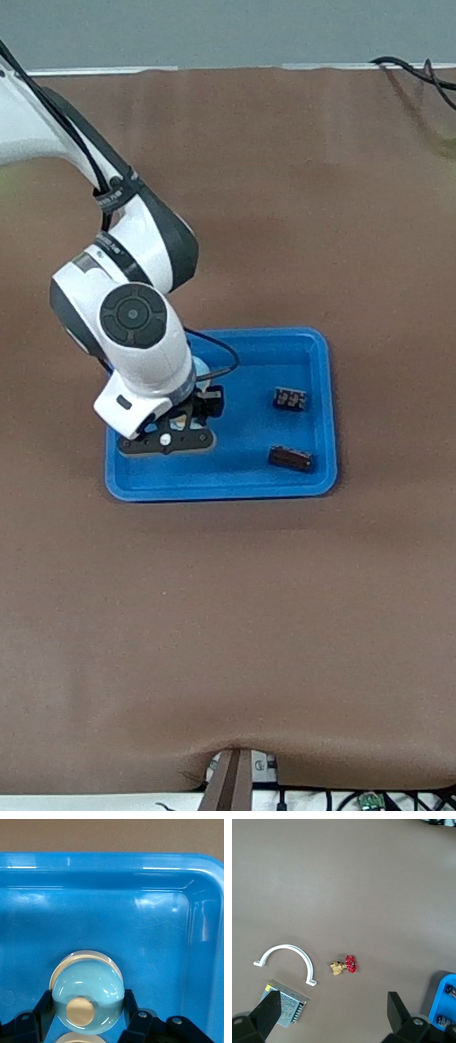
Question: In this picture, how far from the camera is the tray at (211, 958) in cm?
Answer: 14.5 cm

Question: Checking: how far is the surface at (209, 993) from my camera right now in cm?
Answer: 14.7 cm

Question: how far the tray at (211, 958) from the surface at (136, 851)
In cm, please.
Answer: 10.8 cm

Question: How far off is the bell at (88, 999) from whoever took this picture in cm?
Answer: 12.2 cm

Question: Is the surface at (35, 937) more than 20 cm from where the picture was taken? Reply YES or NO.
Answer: NO

